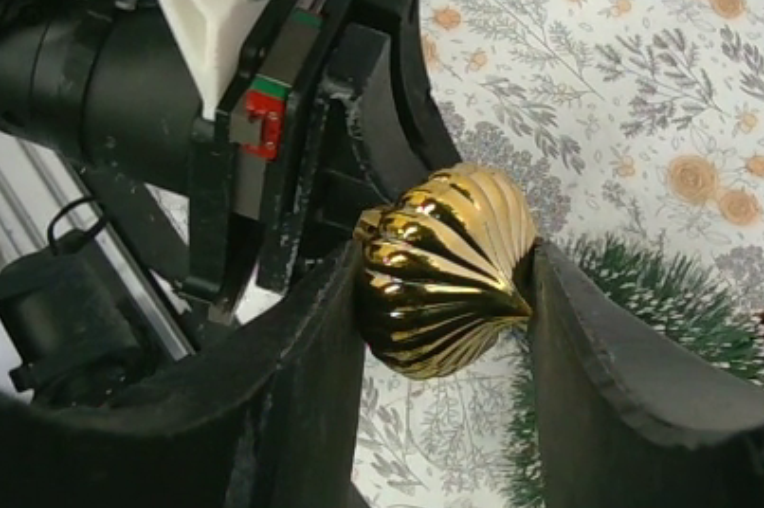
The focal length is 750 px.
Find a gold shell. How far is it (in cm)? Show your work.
Pixel: (436, 298)
Edge pixels: (404, 195), (488, 348)
Size in the image = √((488 − 404)² + (348 − 195)²) = 175 px
Real size ≈ 3.3 cm
Depth = focal length × real size / size in the image = 750 × 3.3 / 175 = 14.1 cm
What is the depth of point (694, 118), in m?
0.592
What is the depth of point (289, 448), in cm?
7.7
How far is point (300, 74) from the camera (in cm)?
15.7
